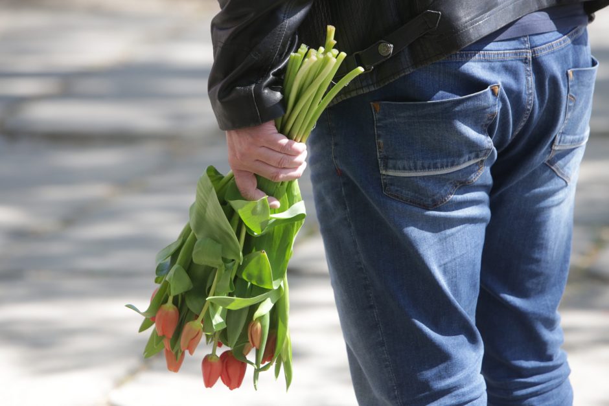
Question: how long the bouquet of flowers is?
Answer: Approximately 47 cm.

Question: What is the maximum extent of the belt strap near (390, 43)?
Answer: It's about 14 cm long.

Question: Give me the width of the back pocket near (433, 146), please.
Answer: 16 cm wide.

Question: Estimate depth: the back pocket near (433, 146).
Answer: Its depth is about 146 cm.

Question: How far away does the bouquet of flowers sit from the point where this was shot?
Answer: About 153 cm from the camera.

